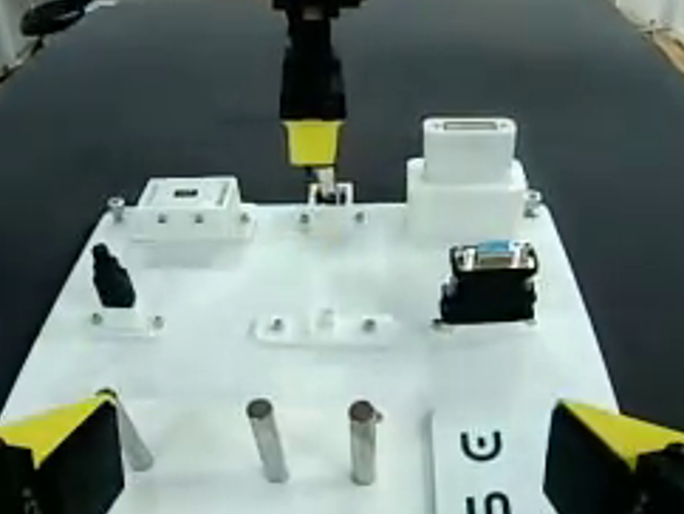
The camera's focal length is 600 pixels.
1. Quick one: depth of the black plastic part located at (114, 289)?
24.6 centimetres.
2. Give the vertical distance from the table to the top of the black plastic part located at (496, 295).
3.9 centimetres.
